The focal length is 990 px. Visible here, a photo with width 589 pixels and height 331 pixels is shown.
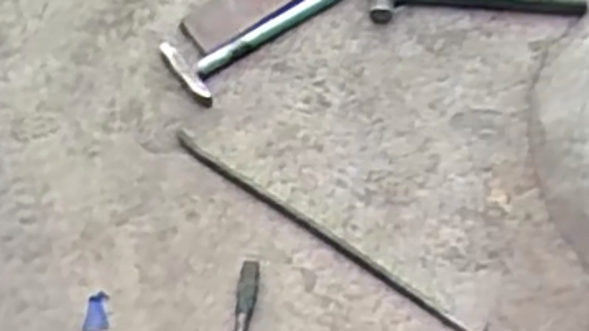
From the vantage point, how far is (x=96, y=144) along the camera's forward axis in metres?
1.621

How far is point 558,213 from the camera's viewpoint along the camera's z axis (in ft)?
5.056

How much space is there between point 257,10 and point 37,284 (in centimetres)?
56.1

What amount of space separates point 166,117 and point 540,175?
60.8 cm

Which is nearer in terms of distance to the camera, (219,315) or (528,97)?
(219,315)

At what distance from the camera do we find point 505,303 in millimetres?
1513

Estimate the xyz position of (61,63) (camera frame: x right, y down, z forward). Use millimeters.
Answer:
(-394, -173, 1667)

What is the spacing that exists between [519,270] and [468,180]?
0.534 ft

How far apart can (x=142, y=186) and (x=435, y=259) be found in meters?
0.476

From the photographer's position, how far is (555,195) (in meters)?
1.552

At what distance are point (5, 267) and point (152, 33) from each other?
46.5cm

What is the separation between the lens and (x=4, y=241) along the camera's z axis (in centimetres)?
154.9

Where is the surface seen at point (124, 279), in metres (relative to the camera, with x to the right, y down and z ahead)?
(-0.262, 0.175, 1.529)

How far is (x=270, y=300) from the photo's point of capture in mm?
1509

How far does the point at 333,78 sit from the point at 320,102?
0.051 meters

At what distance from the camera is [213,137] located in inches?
63.89

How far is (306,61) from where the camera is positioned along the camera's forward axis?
5.521 feet

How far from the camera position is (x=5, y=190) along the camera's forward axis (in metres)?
1.583

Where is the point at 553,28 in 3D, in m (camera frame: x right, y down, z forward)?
(0.441, -0.233, 1.692)

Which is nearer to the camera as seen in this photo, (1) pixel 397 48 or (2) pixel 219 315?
(2) pixel 219 315
